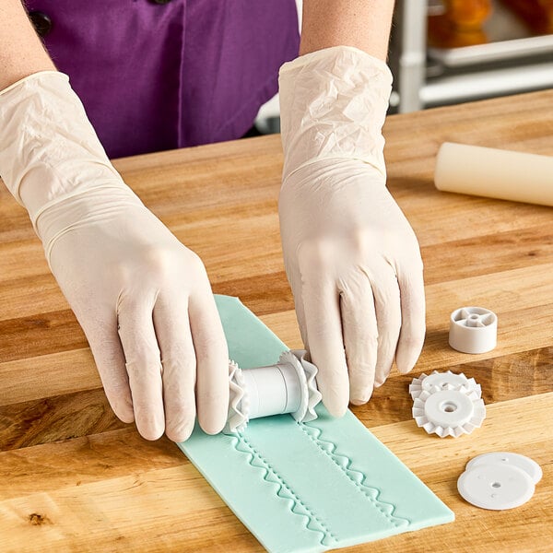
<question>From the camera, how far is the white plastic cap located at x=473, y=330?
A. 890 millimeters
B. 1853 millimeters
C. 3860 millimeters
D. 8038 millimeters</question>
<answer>A.</answer>
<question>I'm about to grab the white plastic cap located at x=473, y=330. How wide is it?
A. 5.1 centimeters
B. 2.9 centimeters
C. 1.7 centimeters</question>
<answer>B.</answer>
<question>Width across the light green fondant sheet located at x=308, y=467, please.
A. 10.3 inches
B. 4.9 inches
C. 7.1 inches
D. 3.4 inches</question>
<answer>D.</answer>
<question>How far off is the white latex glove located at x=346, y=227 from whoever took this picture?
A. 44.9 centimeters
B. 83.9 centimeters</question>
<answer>B.</answer>
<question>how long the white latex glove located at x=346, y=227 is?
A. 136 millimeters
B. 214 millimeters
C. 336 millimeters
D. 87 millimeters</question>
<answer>B.</answer>
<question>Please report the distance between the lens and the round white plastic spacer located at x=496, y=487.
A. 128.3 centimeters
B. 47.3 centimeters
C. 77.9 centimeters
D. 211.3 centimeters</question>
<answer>C.</answer>
